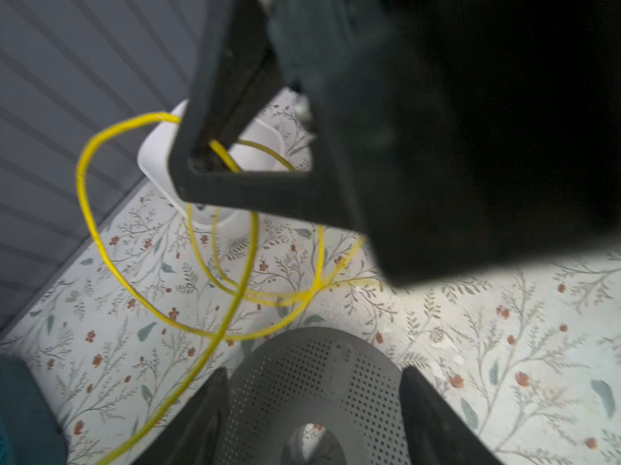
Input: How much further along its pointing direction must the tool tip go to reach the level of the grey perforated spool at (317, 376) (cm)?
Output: 9.1 cm
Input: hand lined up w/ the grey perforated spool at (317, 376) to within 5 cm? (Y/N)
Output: N
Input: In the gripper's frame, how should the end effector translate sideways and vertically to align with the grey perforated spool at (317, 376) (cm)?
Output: right: 0.5 cm, down: 12.0 cm
